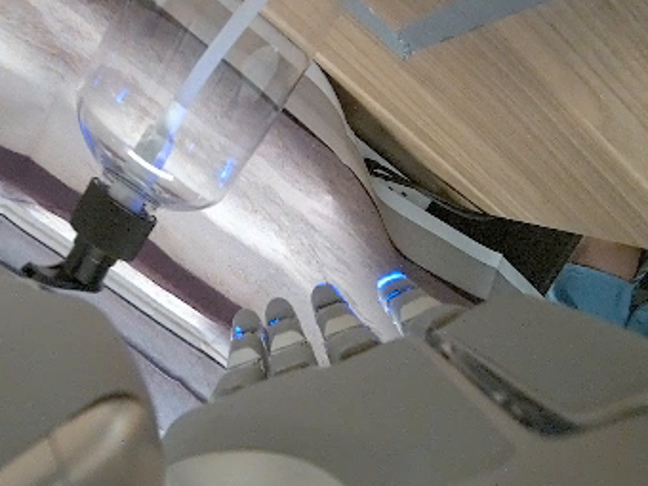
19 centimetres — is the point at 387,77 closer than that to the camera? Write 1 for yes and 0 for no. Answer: 0
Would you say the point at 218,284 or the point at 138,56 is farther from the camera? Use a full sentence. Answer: Of the point at 218,284 and the point at 138,56, the more remote from the camera is the point at 218,284.
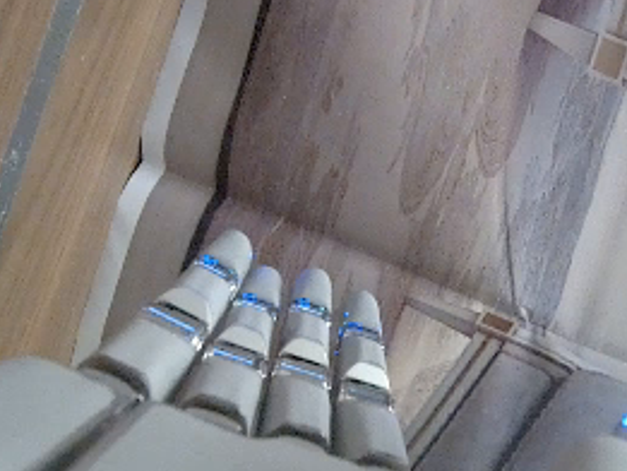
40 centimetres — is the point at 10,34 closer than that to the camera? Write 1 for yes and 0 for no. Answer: 1
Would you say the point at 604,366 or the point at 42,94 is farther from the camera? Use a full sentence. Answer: Of the point at 604,366 and the point at 42,94, the more remote from the camera is the point at 604,366.
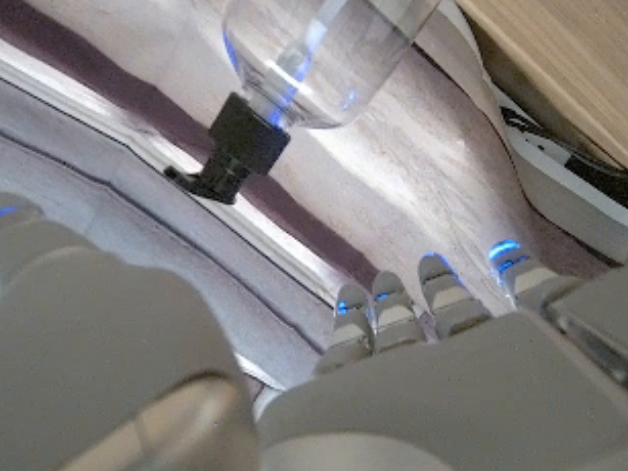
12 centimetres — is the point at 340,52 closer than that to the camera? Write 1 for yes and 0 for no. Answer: 0
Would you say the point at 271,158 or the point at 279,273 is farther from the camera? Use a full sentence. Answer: Of the point at 271,158 and the point at 279,273, the more remote from the camera is the point at 279,273.
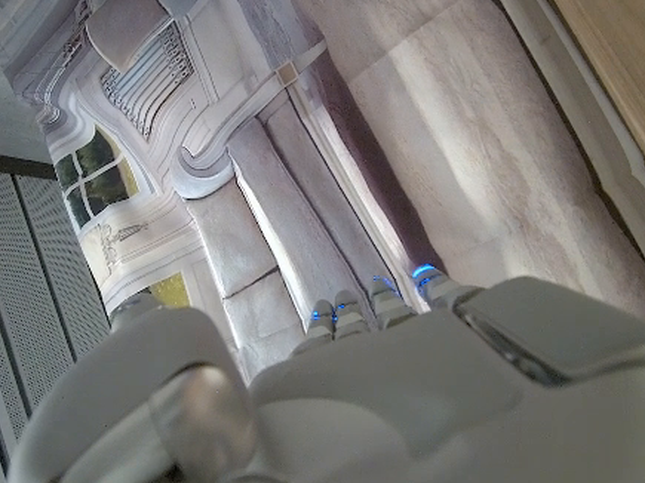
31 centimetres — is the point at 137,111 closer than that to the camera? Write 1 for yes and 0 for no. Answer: 0
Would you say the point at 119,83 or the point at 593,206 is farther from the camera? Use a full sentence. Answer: Of the point at 119,83 and the point at 593,206, the more remote from the camera is the point at 119,83.
